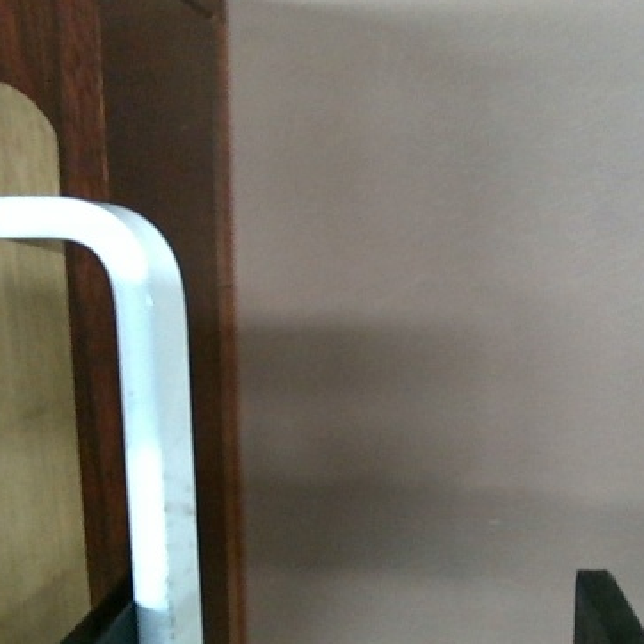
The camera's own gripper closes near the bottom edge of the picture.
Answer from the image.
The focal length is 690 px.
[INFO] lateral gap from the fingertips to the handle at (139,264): left: 39 millimetres
